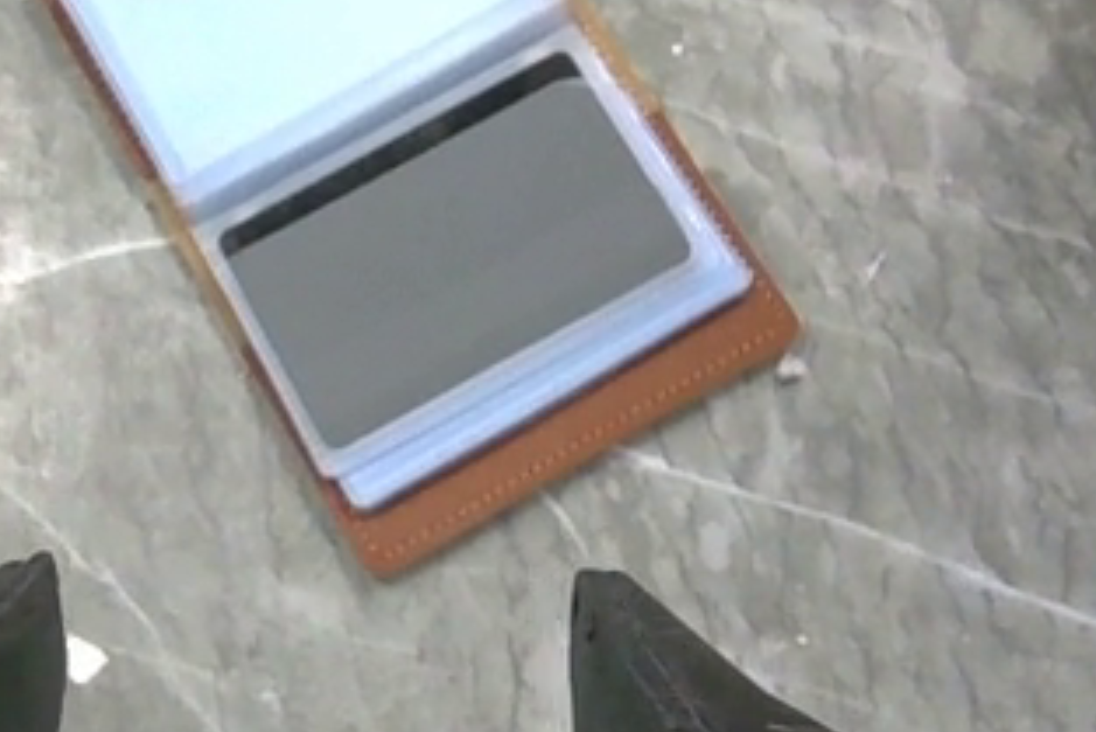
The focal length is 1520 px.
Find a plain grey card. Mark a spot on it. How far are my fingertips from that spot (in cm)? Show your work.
Where the fingertips would meet: pixel (304, 608), depth ~ 14.9 cm
Plain grey card: pixel (463, 239), depth ~ 31.9 cm
Forward = object depth - fingertip depth = 31.9 - 14.9 = 17.0 cm
Right of the fingertips ~ 2.7 cm
Down from the fingertips ~ -5.6 cm
Total distance = sqrt(forward**2 + right**2 + down**2) = sqrt(17.0**2 + 2.7**2 + (-5.6)**2) = 18.1 cm
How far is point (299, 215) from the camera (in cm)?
32.3
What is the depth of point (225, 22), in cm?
33.0
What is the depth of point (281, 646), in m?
0.318
